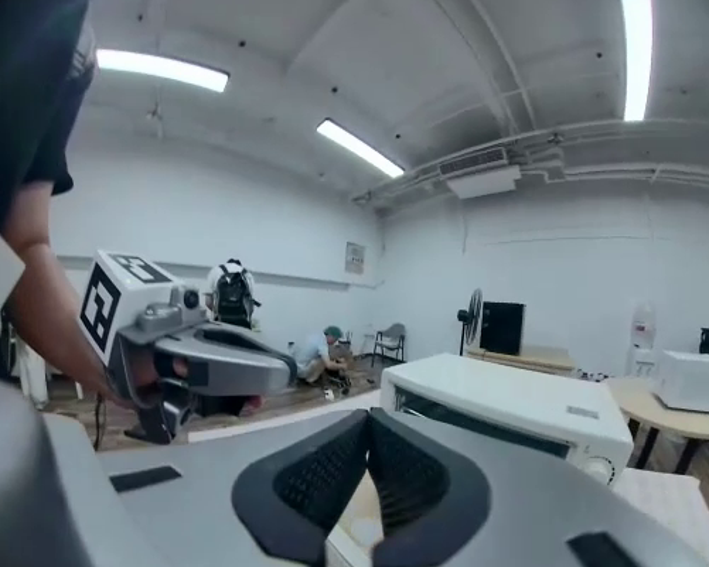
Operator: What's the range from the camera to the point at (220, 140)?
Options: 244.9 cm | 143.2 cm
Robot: 244.9 cm
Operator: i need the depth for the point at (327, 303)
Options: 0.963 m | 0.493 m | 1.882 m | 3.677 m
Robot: 3.677 m
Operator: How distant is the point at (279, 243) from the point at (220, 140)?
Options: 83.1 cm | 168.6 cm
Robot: 168.6 cm
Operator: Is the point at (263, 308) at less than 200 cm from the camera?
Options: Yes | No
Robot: No
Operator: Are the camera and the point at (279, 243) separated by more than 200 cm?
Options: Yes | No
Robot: Yes
